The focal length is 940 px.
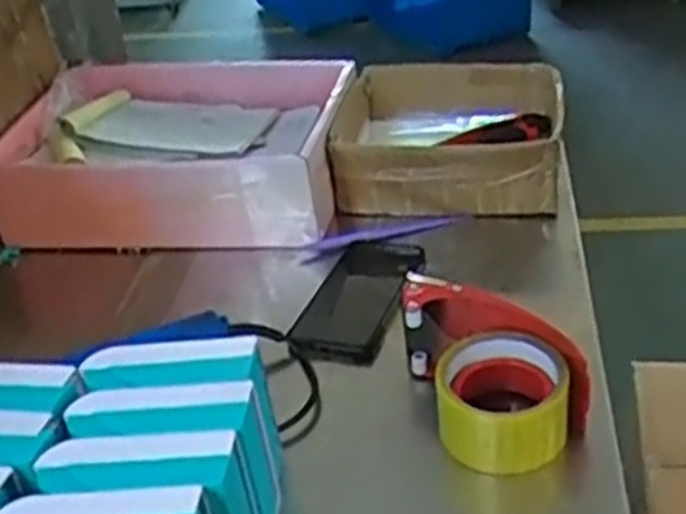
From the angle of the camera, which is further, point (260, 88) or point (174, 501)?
point (260, 88)

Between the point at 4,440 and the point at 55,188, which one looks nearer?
the point at 4,440

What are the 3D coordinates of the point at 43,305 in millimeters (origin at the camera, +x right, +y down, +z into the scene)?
(-304, 50, 970)

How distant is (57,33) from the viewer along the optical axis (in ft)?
3.593

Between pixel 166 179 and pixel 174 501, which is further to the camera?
pixel 166 179

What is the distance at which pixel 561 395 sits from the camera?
63.4cm

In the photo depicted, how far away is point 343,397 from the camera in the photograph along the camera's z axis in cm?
74.2

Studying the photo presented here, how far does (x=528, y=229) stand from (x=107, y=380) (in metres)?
0.451

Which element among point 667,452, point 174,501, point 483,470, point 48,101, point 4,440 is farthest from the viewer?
point 667,452

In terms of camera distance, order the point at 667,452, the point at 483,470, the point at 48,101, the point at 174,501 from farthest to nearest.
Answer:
the point at 667,452 → the point at 48,101 → the point at 483,470 → the point at 174,501

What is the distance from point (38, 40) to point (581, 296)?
0.656 meters

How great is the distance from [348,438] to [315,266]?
23.0 centimetres

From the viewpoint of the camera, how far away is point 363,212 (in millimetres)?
945

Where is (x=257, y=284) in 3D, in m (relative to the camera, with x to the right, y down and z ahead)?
(-0.080, 0.026, 0.890)

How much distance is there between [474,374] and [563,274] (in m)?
0.240

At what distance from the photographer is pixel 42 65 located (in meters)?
1.062

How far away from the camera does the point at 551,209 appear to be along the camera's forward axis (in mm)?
905

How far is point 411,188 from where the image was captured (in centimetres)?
92.2

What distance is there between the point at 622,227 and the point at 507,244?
1.280 meters

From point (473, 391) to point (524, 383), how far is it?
0.038 meters

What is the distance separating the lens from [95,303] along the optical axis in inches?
38.40

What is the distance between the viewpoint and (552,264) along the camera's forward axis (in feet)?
2.923

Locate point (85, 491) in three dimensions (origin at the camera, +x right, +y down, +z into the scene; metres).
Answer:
(-0.146, 0.133, 0.541)
